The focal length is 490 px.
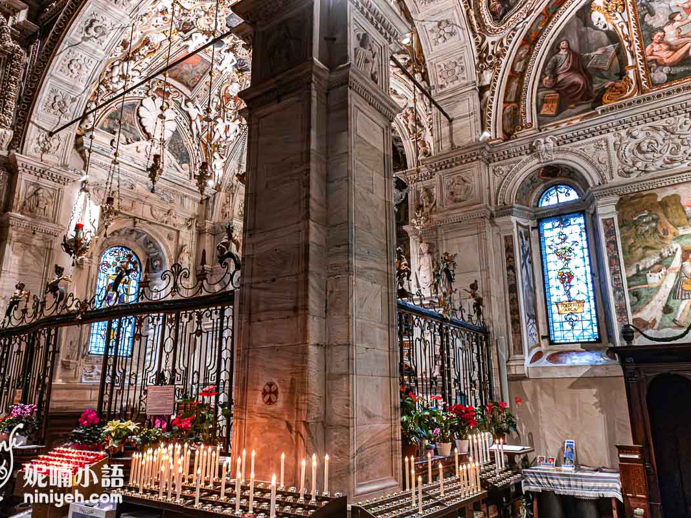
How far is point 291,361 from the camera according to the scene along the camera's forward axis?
3838 mm

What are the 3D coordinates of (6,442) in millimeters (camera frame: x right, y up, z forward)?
(-4070, -2206, 5868)

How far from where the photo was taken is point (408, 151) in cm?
1283

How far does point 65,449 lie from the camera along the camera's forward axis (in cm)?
402

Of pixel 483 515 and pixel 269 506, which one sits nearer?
pixel 269 506

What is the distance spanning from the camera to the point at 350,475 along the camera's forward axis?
11.7ft

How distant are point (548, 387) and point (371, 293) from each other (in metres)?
6.07

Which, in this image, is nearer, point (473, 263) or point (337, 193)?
point (337, 193)

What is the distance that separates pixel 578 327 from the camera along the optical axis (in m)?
9.40

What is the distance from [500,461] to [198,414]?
10.5 ft

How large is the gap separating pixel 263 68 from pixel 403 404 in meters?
3.58

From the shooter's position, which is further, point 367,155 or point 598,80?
point 598,80

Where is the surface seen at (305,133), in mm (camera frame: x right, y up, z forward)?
(-344, 1092, 4278)

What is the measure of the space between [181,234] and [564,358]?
11.6m

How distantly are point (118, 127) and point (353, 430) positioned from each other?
42.9 ft

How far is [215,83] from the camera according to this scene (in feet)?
49.1

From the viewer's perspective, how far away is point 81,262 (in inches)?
352

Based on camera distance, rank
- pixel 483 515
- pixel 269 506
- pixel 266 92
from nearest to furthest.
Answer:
pixel 269 506 → pixel 483 515 → pixel 266 92

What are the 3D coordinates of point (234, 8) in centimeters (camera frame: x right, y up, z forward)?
(-112, 252, 493)

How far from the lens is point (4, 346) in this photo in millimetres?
9723

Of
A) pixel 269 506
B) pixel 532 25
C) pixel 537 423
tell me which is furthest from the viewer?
pixel 532 25

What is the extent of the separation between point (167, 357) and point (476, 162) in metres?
7.29

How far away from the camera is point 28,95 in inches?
437
